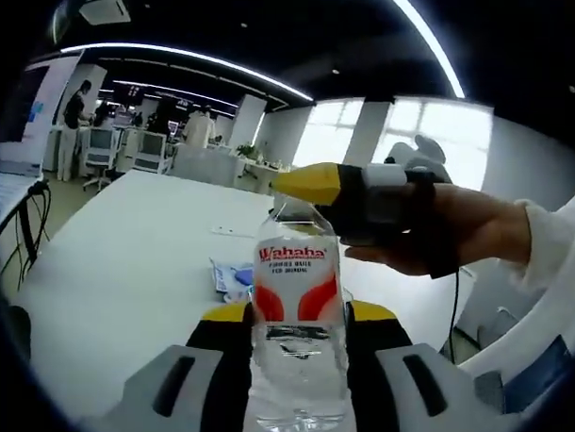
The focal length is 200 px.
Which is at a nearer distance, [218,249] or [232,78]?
[218,249]

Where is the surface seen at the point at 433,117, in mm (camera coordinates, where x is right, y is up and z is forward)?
(2047, 1415, 2006)

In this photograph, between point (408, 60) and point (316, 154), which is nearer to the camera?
point (408, 60)

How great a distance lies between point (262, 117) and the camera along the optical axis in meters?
5.796

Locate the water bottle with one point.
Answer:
(298, 313)

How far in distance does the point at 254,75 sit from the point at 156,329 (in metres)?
4.728

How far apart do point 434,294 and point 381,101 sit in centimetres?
338.4

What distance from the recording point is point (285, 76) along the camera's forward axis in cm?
373.6

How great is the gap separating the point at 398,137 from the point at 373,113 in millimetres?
718

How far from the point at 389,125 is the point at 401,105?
444 millimetres

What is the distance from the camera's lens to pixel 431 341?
308mm

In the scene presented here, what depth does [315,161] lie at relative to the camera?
4.117 meters

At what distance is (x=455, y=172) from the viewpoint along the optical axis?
1.748m

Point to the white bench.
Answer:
[114,265]

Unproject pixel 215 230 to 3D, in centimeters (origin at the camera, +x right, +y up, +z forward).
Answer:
(-21.7, -4.4, 57.1)

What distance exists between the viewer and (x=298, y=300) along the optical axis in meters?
0.093

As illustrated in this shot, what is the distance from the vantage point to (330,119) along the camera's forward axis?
3931 millimetres

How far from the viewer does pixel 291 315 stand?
0.090m
